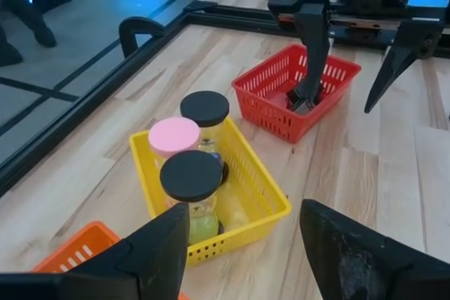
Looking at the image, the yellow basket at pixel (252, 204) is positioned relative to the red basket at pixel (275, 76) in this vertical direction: down.
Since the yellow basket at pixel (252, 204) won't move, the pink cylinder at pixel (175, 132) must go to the right in the image to meet it.
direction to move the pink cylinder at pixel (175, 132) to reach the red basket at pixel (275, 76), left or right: right
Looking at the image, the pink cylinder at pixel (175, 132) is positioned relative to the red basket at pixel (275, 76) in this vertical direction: down.
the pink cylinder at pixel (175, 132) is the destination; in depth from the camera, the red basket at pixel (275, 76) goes closer
